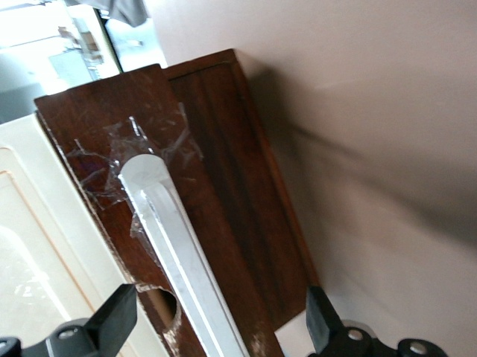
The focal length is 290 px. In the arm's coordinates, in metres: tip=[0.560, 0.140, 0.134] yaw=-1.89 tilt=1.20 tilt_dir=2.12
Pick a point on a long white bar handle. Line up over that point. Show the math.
Long white bar handle: at (144, 178)
Spot straight below the gripper: (395, 168)
Offset right in the picture ≈ -0.082 m
Offset up in the picture ≈ 0.005 m (measured in the arm's xy plane; from this camera angle, the point appears below the landing spot)
Picture right, in the arm's axes = (cos(yaw), sin(yaw)) = (cos(-1.89), sin(-1.89)) = (-0.314, -0.949)
Picture up, in the arm's axes = (-sin(yaw), cos(yaw)) = (0.949, -0.314)
Move = offset right * picture right + offset up * picture up = -0.082 * (-0.314, -0.949) + 0.005 * (0.949, -0.314) = (0.030, 0.076) m
Target = tip + move = (0.560, 0.140) + (0.030, 0.076) = (0.590, 0.216) m
Length of the move = sqrt(0.030^2 + 0.076^2) = 0.082 m
Lined up already (within 0.02 m)? 0.082 >= 0.02, so no
